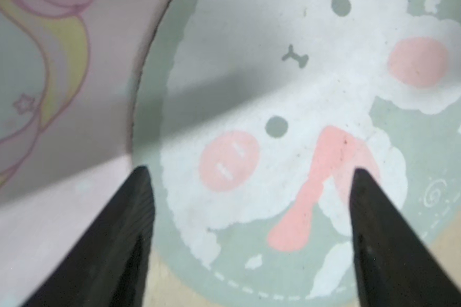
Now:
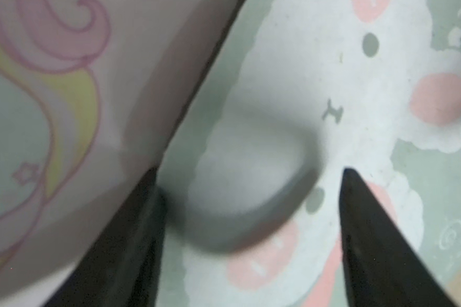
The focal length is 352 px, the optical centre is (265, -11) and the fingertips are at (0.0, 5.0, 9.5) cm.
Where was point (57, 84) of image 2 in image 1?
[53, 27]
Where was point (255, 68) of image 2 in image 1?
[210, 5]
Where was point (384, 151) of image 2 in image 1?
[361, 106]
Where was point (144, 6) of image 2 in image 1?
out of view
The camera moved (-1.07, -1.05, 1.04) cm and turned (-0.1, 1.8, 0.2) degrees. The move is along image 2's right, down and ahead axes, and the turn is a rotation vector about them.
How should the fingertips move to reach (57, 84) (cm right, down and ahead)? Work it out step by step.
Match in image 1: (53, 27)
Lens distortion: small
Without the rotation = (53, 27) rotated by (0.1, -1.8, -0.2) degrees = (38, 28)
Parallax in y = 28 - 84 = -56 px
Pixels from centre = 28 - (-11) = 39 px
Depth = (focal length · move down - pixels from centre · move ahead) / parallax = (352 · (-1.05) - 39 · 1.04) / (-56) = (-369.6 - 40.56) / (-56) = -410.16 / (-56) = 7.3 cm
Right of the camera ≈ -4.3 cm
Down from the camera ≈ 1.8 cm
Offset = (right, down, depth) - fingertips = (-4.3, 1.8, 7.3) - (0.0, 5.0, 9.5) = (-4.3, -3.2, -2.2) cm
Is that point where the fingertips would close? no
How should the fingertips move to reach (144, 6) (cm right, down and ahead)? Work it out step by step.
Match in image 1: out of view, so can't triangulate
Depth ≈ 8.2 cm
Right of the camera = (x - centre x) · depth / focal length = (144 - 265) · 8.2 / 352 = -2.8 cm
Down from the camera = (y - centre y) · depth / focal length = (6 - (-11)) · 8.2 / 352 = 0.4 cm
Offset = (right, down, depth) - fingertips = (-2.8, 0.4, 8.2) - (0.0, 5.0, 9.5) = (-2.8, -4.6, -1.3) cm
Is that point where the fingertips would close? no
